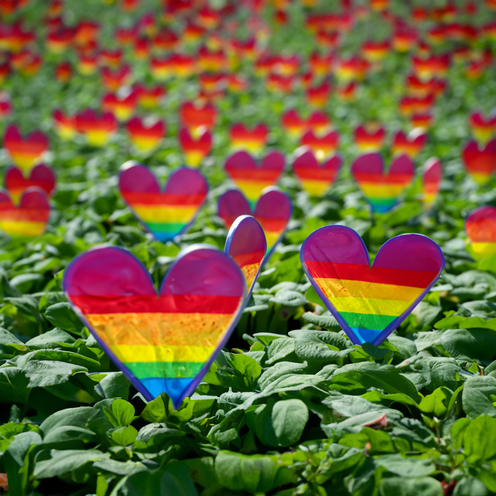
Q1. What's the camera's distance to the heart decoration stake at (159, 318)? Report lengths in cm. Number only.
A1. 71.0

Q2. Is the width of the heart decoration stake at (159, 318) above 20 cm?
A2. no

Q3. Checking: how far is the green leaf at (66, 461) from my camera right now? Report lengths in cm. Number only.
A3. 68.5

